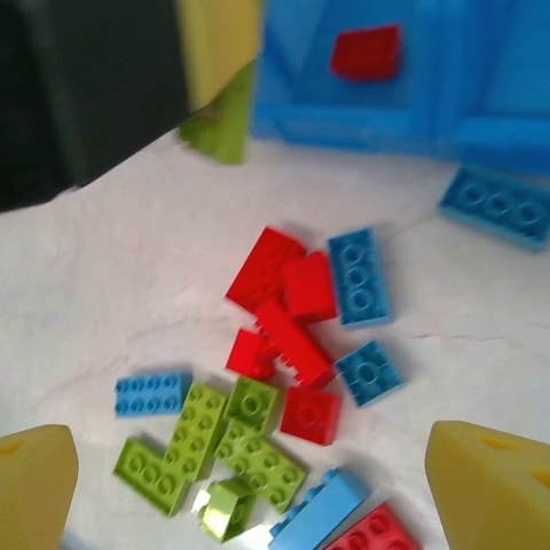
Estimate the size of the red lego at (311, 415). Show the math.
Actual size ~ 3.4 cm
Edges: (284, 410), (337, 421)
Size in the image = sqrt((337 - 284)**2 + (421 - 410)**2) = 54 px
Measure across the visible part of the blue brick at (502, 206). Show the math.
Actual size ~ 3.4 cm
Edges: (492, 234), (512, 180)
Size in the image = sqrt((512 - 492)**2 + (234 - 180)**2) = 58 px
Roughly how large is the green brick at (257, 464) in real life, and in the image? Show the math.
Actual size ~ 6.2 cm
Edges: (223, 437), (295, 493)
Size in the image = sqrt((295 - 223)**2 + (493 - 437)**2) = 91 px
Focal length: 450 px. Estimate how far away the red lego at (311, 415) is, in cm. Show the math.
Depth = focal length * actual size / size in the image = 450 * 3.4 / 54 = 28.3 cm
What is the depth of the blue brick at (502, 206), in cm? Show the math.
Depth = focal length * actual size / size in the image = 450 * 3.4 / 58 = 26.4 cm
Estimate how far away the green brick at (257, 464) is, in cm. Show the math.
Depth = focal length * actual size / size in the image = 450 * 6.2 / 91 = 30.7 cm
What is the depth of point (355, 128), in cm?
29.4
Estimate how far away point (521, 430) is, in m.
0.253
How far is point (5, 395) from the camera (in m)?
0.457
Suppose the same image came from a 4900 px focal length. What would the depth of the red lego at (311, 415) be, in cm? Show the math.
Depth = focal length * actual size / size in the image = 4900 * 3.4 / 54 = 308.5 cm
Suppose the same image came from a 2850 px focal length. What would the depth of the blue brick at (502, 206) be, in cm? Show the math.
Depth = focal length * actual size / size in the image = 2850 * 3.4 / 58 = 167.1 cm
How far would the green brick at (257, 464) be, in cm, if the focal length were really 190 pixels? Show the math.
Depth = focal length * actual size / size in the image = 190 * 6.2 / 91 = 12.9 cm
